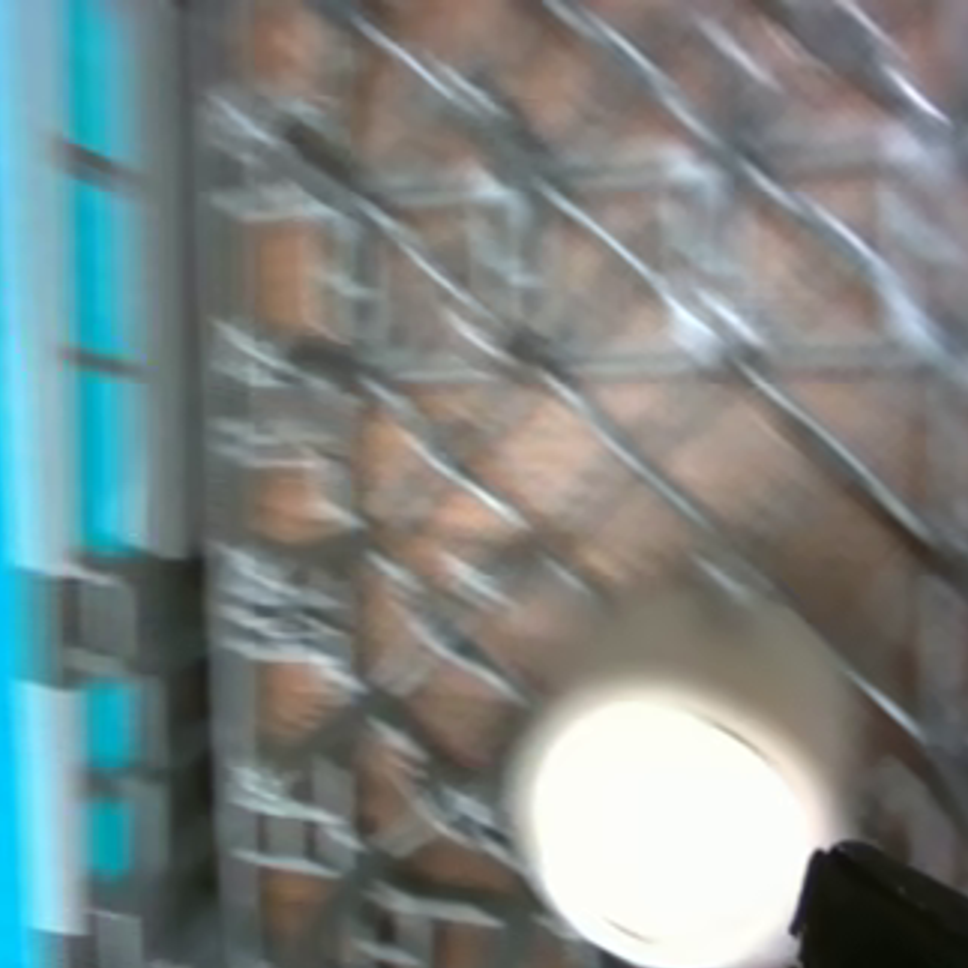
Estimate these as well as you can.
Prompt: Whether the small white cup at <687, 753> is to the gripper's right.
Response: yep

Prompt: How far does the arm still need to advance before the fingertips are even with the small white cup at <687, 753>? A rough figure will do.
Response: 3 inches

